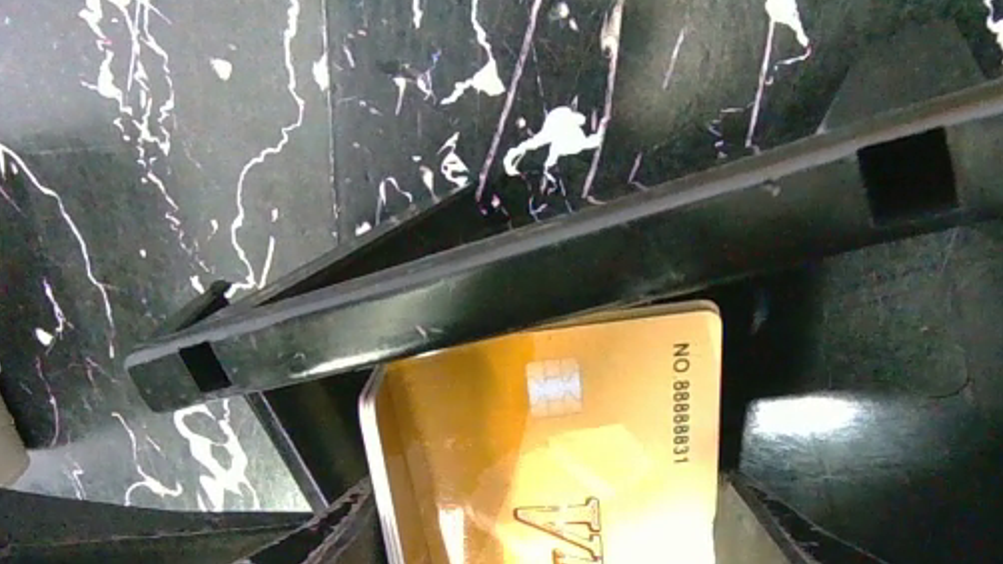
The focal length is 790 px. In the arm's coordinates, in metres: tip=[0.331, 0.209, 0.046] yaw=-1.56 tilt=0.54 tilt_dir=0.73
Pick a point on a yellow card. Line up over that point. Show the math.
Yellow card: at (556, 461)
Going straight down, the gripper lands at: (566, 490)
Error right in the image ≈ 0.003 m
Error up in the image ≈ 0.014 m
Image right, in the arm's axes = (cos(yaw), sin(yaw)) = (cos(-1.56), sin(-1.56)) = (0.011, -1.000)
Image up, in the arm's axes = (-sin(yaw), cos(yaw)) = (1.000, 0.011)
Move = error right × image right + error up × image up = 0.003 × (0.011, -1.000) + 0.014 × (1.000, 0.011) = (0.014, -0.003) m
Target = tip + move = (0.331, 0.209) + (0.014, -0.003) = (0.345, 0.206) m
Distance to move = √(0.014² + (-0.003)²) = 0.014 m
Lined up to begin with (within 0.02 m)? 0.014 < 0.02, so yes
